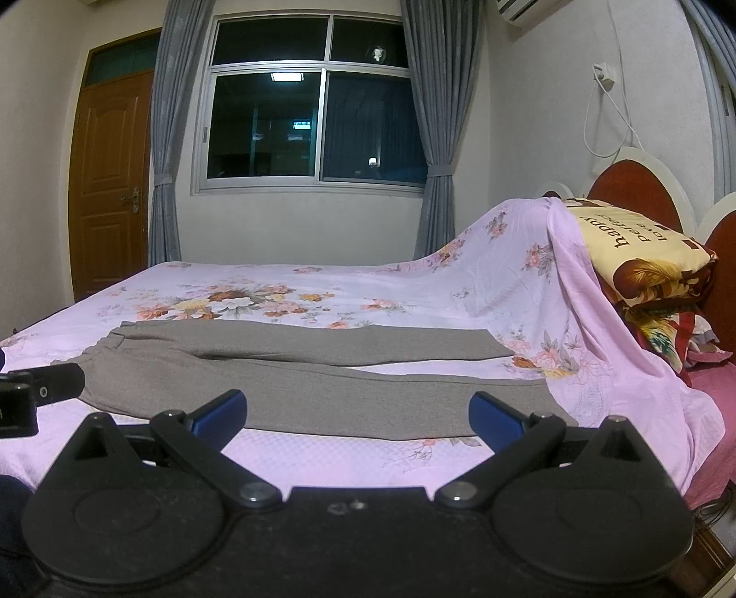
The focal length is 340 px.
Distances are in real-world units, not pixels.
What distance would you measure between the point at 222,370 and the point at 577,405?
0.595 meters

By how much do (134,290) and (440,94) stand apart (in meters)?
2.158

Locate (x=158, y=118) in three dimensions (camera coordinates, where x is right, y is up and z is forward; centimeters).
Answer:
(-133.9, 129.1, 169.6)

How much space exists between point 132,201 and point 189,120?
2.295ft

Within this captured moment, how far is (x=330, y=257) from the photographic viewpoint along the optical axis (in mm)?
2264

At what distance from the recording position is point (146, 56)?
1654 millimetres

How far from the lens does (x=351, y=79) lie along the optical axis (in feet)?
6.540

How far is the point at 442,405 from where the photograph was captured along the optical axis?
0.477m

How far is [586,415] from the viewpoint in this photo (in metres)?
0.447

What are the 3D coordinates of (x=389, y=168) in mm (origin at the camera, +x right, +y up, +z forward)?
(198, 999, 2203)

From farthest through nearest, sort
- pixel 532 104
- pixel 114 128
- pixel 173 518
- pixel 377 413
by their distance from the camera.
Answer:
pixel 114 128 → pixel 532 104 → pixel 377 413 → pixel 173 518

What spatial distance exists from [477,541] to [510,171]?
2.290 m

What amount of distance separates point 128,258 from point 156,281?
1.352 meters

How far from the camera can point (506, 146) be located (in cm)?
191.4

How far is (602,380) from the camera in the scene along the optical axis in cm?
49.9

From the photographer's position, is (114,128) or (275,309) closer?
(275,309)

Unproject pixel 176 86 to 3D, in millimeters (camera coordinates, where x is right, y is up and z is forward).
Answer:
(-1228, 1521, 1665)

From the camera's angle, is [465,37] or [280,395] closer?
[280,395]

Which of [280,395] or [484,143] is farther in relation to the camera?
[484,143]

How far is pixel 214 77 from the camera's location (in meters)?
1.856

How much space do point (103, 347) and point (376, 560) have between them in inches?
28.58

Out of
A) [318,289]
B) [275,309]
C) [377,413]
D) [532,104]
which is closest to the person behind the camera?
[377,413]

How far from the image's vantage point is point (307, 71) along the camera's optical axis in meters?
1.943
